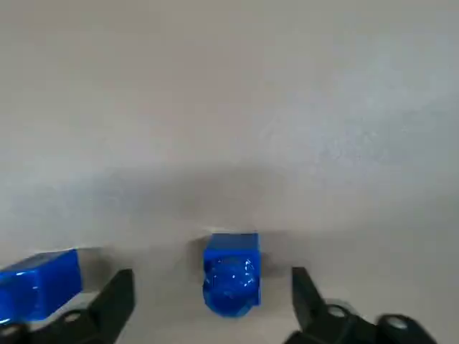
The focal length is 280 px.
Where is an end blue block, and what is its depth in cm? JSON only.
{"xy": [231, 280], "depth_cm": 14.1}
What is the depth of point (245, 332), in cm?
18.8
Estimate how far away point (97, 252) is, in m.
0.193
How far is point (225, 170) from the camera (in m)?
0.185
